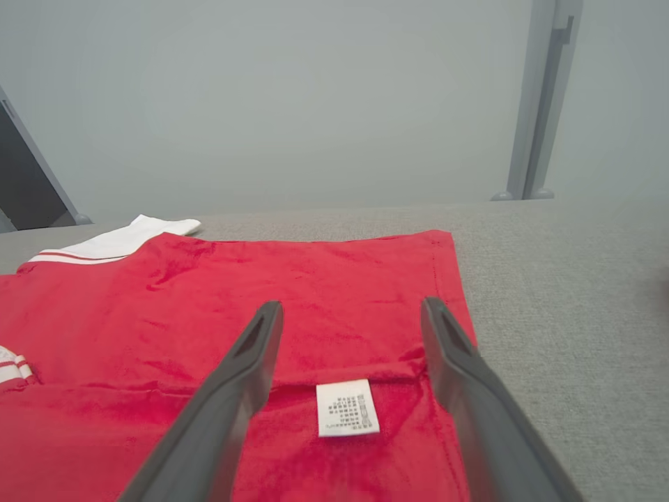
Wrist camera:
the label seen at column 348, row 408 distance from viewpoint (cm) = 15.8
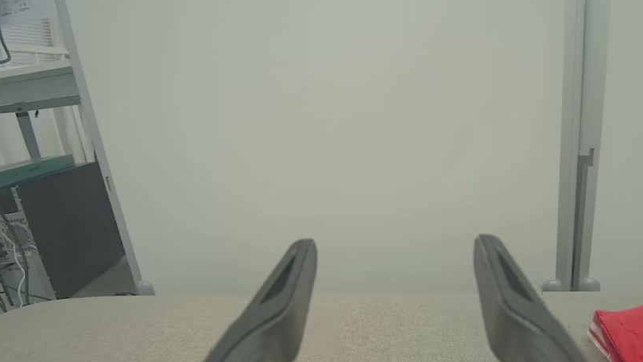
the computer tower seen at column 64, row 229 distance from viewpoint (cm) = 160.8
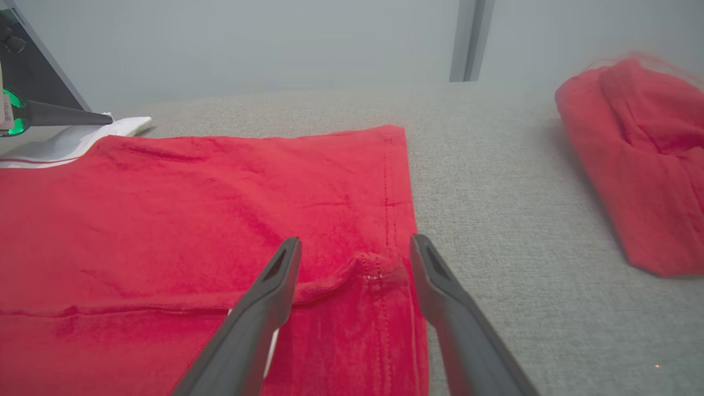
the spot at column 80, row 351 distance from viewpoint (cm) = 12.6
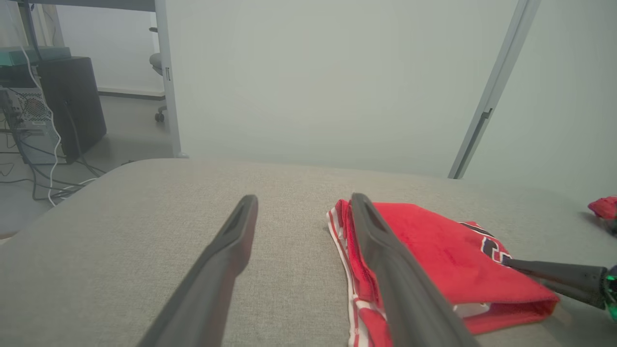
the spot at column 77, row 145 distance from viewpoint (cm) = 124.3
